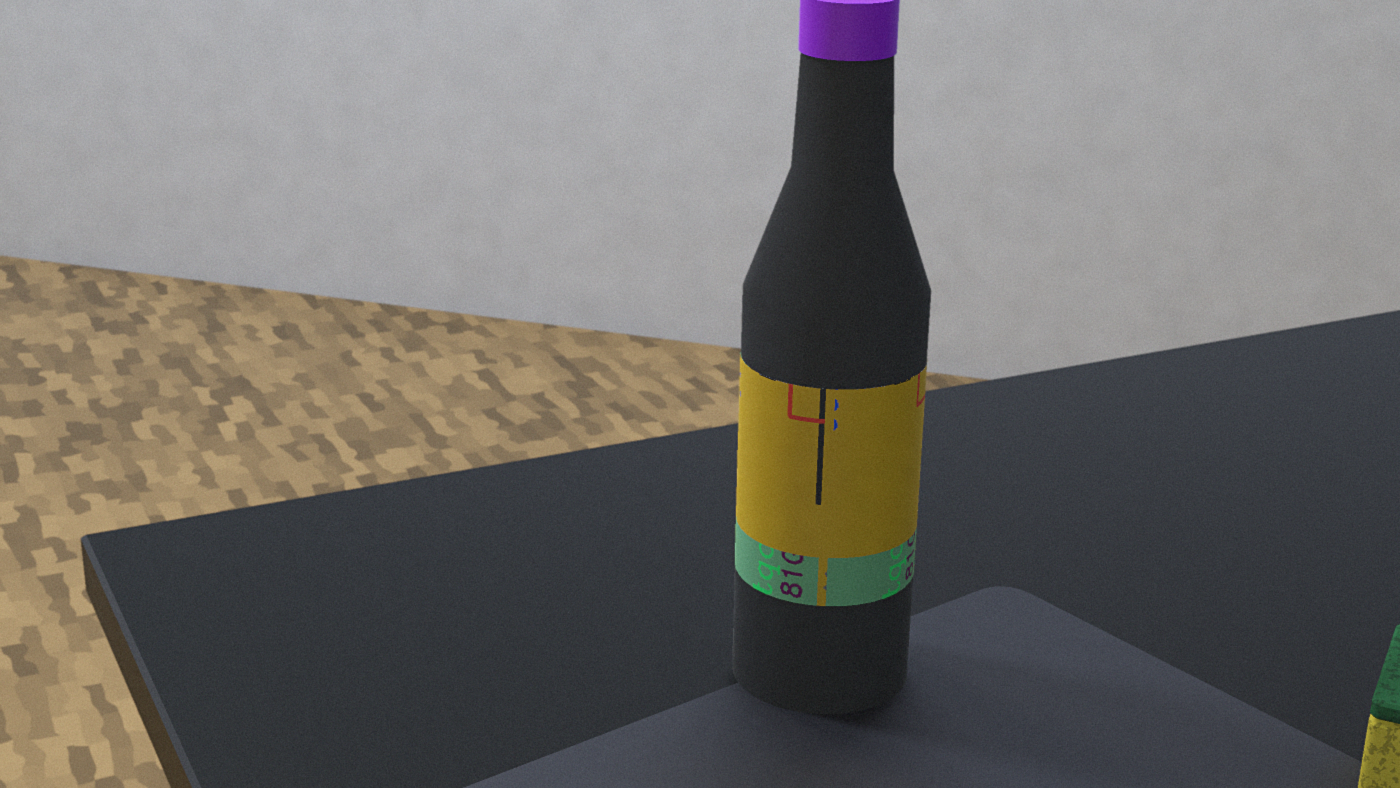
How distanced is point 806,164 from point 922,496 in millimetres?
252

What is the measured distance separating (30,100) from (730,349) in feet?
4.535

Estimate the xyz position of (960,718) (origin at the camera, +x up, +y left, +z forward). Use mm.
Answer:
(-107, -86, 659)

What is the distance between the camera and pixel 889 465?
2.075 ft

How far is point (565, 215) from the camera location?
341.7 centimetres

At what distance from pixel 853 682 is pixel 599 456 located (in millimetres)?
235

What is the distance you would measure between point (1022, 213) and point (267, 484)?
1.243m

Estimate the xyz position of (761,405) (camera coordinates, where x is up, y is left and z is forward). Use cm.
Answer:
(-0.4, -1.9, 63.1)

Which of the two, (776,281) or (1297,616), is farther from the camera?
(1297,616)

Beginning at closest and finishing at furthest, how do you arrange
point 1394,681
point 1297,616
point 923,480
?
point 1394,681 → point 1297,616 → point 923,480

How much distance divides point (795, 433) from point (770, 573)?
5.1cm

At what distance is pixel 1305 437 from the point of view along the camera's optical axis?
895 millimetres

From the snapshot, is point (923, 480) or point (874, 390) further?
point (923, 480)

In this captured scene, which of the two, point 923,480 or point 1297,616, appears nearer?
point 1297,616

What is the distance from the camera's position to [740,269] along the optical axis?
3.354m

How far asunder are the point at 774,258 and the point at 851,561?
0.101 meters

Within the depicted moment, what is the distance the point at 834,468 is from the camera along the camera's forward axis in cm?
62.7

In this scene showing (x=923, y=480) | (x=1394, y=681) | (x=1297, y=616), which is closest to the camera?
(x=1394, y=681)

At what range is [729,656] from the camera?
2.299 feet

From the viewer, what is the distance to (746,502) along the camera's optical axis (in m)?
0.650

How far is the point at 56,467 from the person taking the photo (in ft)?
9.495

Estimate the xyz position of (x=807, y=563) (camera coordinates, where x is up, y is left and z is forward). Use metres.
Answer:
(-0.054, -0.034, 0.640)

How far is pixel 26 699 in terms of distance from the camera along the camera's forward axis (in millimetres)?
2290
